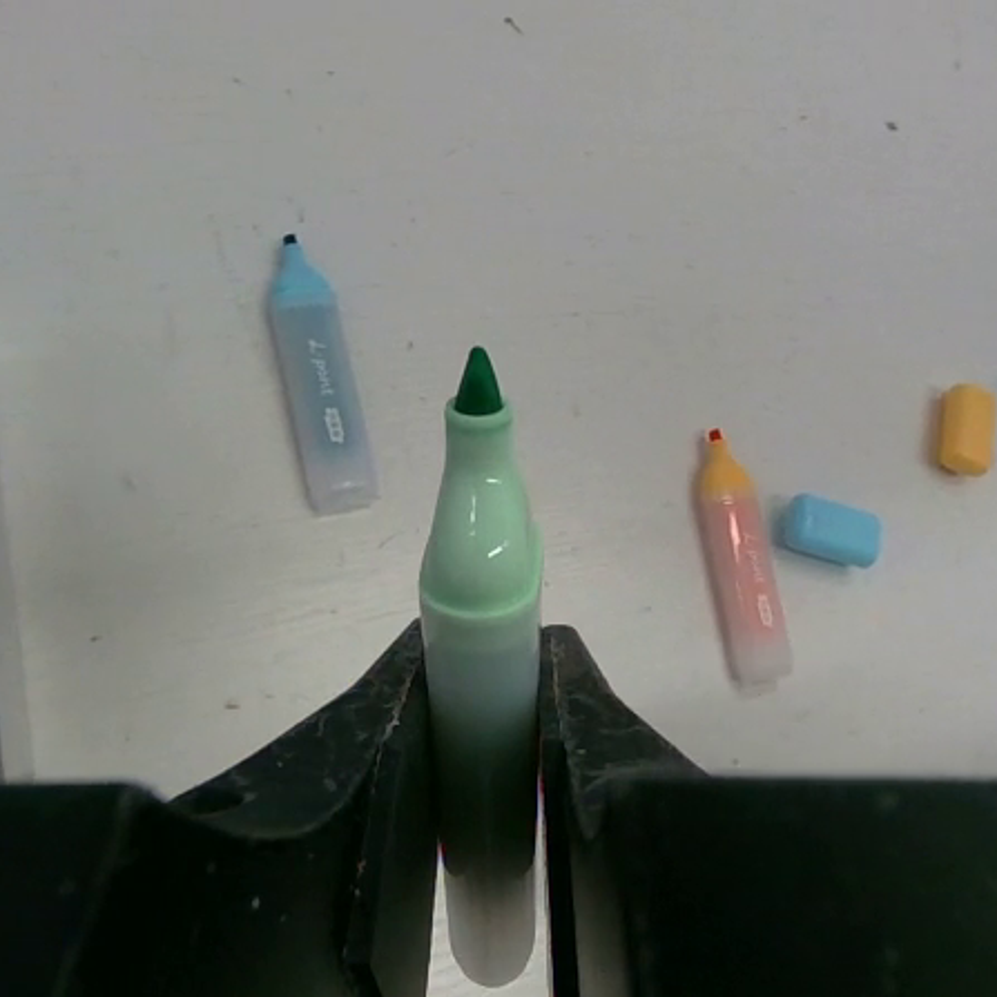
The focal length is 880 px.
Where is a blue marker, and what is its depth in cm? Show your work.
Position in the image: (328, 422)
Opposite edges: (287, 237), (347, 510)
Size in pixels = sqrt((347 - 287)^2 + (510 - 237)^2) = 280 px
Actual size ≈ 10.3 cm
Distance = focal length * actual size / size in pixels = 880 * 10.3 / 280 = 32.4 cm
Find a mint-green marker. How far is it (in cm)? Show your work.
Position in the image: (482, 567)
Opposite edges: (422, 613), (538, 613)
Size in pixels = 538 - 422 = 116 px
Actual size ≈ 1.4 cm
Distance = focal length * actual size / size in pixels = 880 * 1.4 / 116 = 10.6 cm
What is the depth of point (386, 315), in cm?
33.3
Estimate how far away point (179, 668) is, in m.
0.282
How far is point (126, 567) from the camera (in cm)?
28.4
